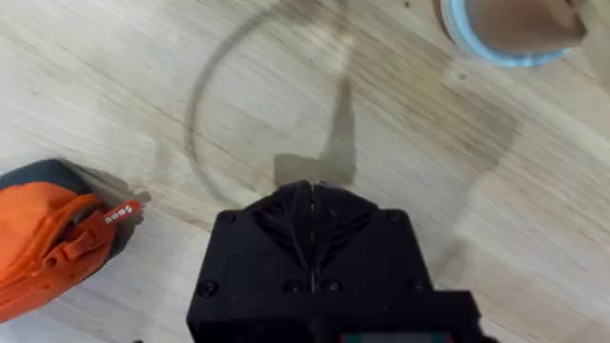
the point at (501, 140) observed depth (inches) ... 8.6
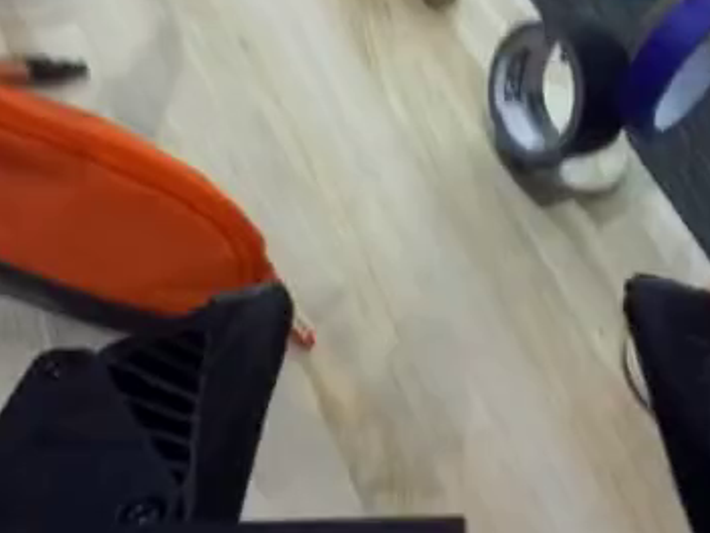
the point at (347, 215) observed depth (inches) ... 19.2
